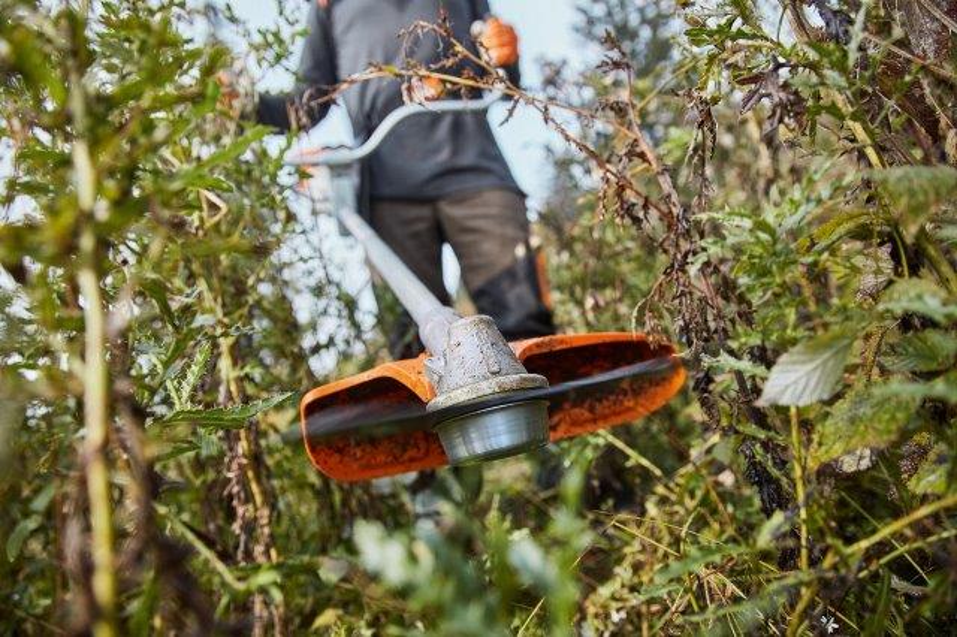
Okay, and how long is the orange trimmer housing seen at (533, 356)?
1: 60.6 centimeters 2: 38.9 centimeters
2
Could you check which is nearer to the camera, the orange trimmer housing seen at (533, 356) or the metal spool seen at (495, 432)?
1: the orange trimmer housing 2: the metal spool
2
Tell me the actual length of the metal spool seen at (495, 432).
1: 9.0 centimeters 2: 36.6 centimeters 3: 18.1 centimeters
1
